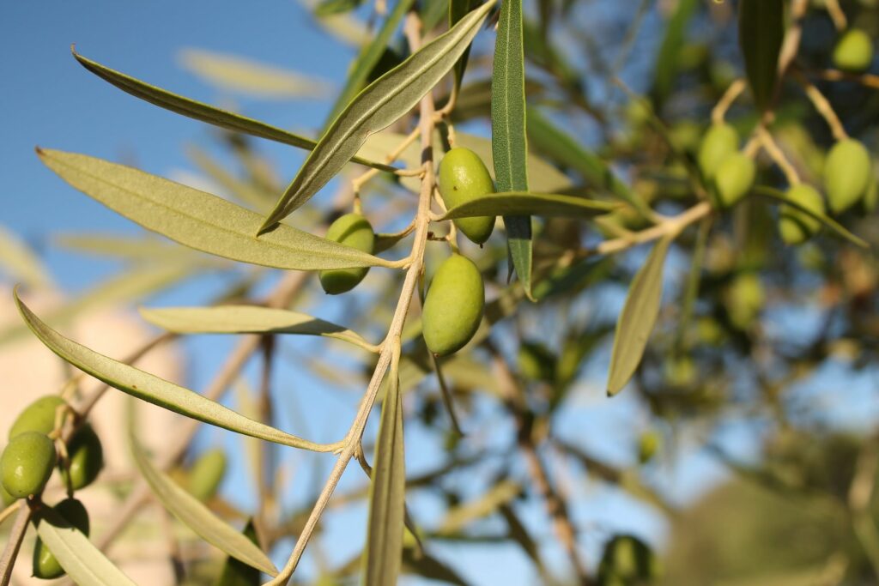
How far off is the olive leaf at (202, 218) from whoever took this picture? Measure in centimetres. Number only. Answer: 20.8
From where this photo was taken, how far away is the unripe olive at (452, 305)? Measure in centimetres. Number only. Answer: 20.3
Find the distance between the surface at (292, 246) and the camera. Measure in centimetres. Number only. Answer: 21.5
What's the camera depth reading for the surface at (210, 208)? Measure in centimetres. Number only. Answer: 20.9
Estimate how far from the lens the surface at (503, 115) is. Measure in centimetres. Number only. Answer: 21.3
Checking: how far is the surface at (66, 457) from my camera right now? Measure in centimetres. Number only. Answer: 24.3
